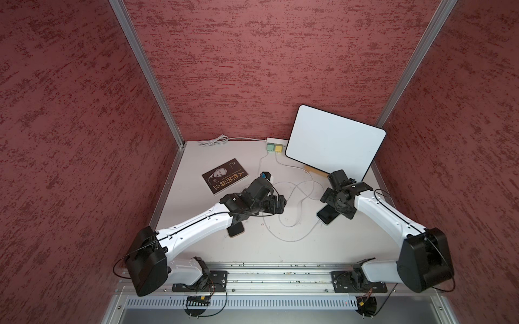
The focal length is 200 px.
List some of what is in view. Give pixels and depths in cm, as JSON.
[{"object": "dark portrait book", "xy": [219, 178], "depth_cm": 104.6}, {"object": "green charger plug", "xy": [270, 146], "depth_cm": 118.2}, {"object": "white power strip cord", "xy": [221, 139], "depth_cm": 121.9}, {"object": "wooden tablet stand", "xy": [313, 170], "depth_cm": 105.5}]
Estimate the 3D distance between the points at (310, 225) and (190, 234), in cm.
60.1
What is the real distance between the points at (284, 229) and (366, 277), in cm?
35.8
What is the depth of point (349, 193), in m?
0.620
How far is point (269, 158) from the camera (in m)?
1.161
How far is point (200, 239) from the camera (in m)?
0.489
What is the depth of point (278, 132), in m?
1.210
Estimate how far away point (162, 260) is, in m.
0.394
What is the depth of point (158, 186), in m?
1.024
